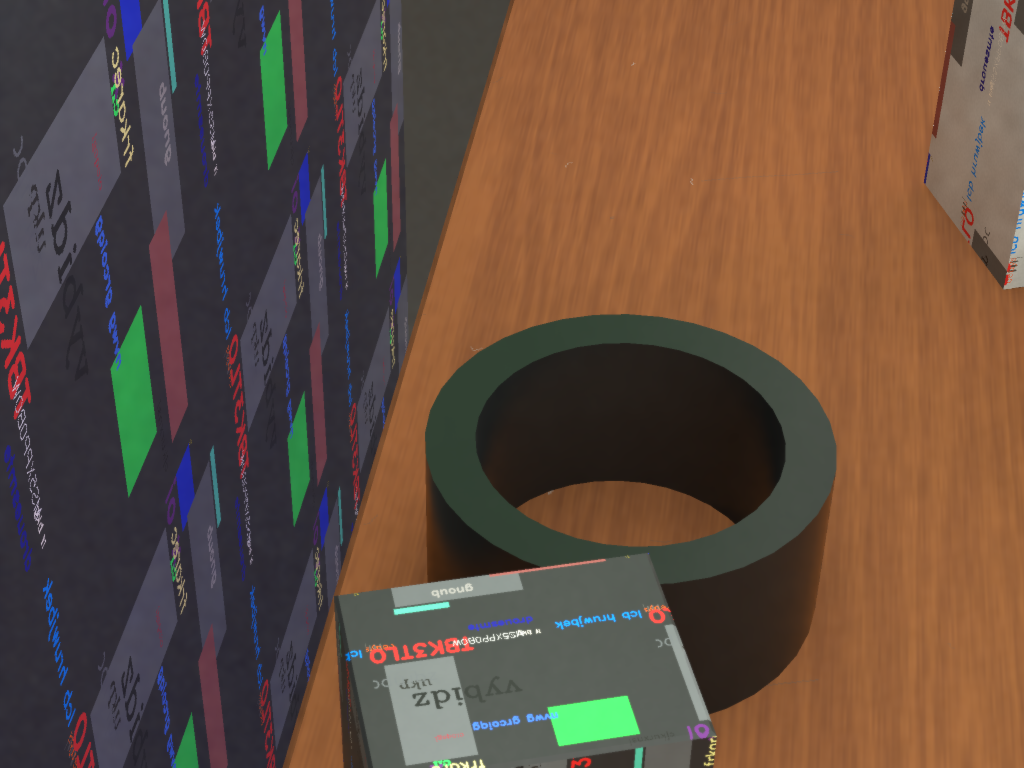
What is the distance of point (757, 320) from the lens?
622 mm

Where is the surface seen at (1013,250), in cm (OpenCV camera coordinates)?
(15.2, -4.0, 62.5)

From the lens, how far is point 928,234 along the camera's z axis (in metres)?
0.658

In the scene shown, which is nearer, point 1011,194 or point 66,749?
point 1011,194

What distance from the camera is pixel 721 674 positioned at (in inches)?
19.38

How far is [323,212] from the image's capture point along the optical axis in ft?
4.991

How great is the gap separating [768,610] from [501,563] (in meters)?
0.065

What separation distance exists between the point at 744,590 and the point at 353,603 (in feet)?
0.341

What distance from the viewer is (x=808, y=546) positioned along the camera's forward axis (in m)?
0.489

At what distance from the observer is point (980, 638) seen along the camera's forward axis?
20.51 inches

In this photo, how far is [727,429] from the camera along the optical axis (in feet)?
1.764

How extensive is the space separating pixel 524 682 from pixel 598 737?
0.020 m

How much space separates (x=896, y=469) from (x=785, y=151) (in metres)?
0.161

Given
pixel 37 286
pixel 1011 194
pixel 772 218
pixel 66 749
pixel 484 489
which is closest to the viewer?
pixel 484 489

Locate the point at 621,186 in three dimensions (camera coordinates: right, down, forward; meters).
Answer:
(0.036, -0.065, 0.677)

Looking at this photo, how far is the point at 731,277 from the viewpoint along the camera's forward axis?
2.095ft

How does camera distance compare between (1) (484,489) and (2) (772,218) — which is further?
(2) (772,218)

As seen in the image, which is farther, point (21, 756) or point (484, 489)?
point (21, 756)

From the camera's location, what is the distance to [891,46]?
2.459 ft

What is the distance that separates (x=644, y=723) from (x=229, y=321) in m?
0.903

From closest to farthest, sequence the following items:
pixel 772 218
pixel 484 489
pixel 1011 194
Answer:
pixel 484 489, pixel 1011 194, pixel 772 218

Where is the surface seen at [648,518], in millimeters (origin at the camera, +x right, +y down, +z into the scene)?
(37, 36, 554)

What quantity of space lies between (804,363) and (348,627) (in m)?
0.233
